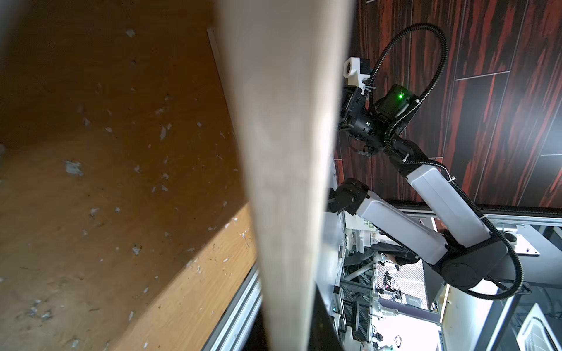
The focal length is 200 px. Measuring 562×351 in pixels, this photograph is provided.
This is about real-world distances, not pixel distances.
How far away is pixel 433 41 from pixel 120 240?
2.409ft

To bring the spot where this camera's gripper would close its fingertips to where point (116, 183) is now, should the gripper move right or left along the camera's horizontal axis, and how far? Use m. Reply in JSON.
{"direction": "left", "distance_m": 0.145}

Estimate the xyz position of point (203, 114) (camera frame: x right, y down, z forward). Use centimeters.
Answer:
(-10.5, -7.3, 24.6)

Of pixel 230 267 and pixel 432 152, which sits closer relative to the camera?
pixel 230 267

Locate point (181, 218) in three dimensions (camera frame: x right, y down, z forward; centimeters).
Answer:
(-11.9, 4.3, 22.1)

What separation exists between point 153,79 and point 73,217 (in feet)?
0.425

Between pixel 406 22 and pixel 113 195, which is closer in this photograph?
pixel 113 195

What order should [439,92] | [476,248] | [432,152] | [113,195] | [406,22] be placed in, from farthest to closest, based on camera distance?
[432,152]
[439,92]
[406,22]
[476,248]
[113,195]

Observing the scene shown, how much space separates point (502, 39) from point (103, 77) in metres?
0.771

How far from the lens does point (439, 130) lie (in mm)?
624

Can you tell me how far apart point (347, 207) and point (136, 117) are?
44.1 centimetres

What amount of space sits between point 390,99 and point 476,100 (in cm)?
35.8

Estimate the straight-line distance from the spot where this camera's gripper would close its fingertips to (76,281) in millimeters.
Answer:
166

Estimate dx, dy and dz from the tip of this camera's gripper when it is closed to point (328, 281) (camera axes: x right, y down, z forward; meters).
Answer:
(0.146, 0.295, 0.604)

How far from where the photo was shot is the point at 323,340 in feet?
0.205

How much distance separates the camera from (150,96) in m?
0.190

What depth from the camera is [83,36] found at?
0.148 m

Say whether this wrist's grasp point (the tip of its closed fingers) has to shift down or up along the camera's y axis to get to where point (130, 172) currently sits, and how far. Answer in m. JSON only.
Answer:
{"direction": "up", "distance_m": 0.054}

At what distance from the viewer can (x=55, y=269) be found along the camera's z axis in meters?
0.136

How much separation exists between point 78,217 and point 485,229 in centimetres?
60.7

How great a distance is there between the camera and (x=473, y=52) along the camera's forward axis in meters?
0.502

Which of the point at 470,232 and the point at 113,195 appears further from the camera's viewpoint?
the point at 470,232

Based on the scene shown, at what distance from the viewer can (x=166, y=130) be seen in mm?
205

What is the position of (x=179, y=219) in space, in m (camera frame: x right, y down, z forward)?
(-0.120, 0.044, 0.219)

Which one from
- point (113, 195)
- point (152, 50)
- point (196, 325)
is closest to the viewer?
point (113, 195)

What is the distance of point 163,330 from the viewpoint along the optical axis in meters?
0.205

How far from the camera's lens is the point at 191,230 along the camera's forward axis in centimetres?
23.3
